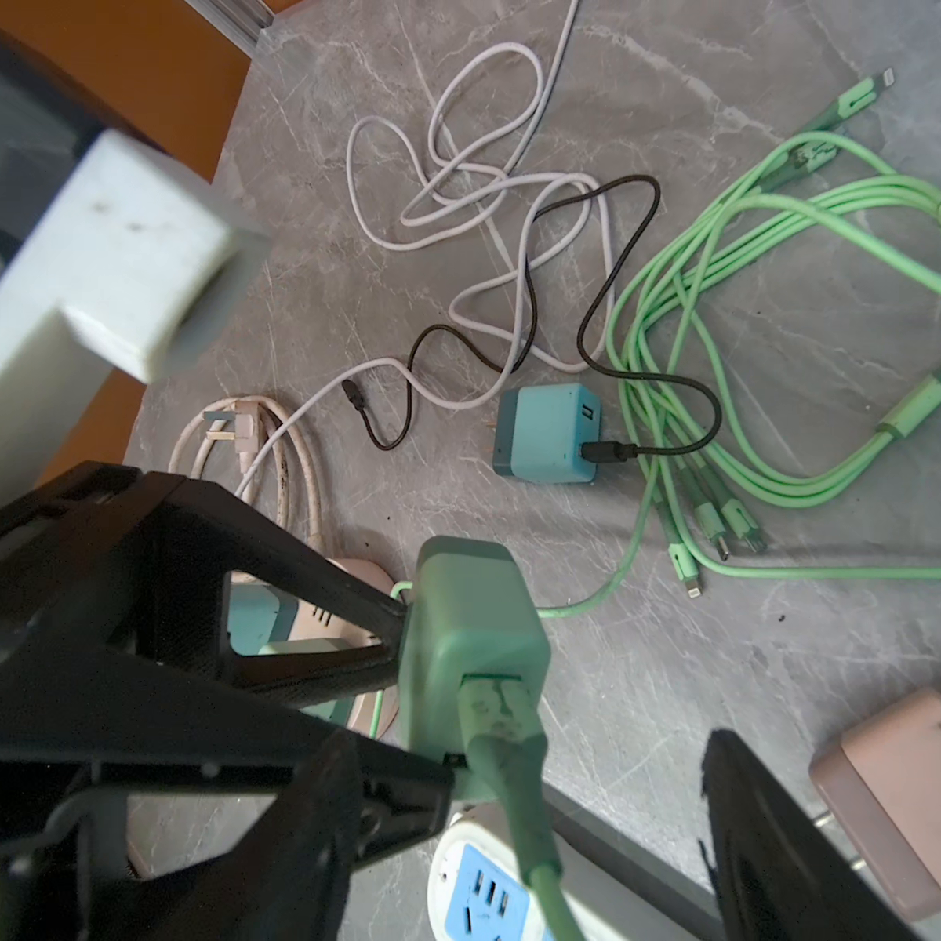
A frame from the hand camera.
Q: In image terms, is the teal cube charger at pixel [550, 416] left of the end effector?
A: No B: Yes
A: A
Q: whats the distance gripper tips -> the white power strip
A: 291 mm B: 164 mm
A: B
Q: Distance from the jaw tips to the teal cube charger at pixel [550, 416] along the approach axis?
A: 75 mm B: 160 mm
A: B
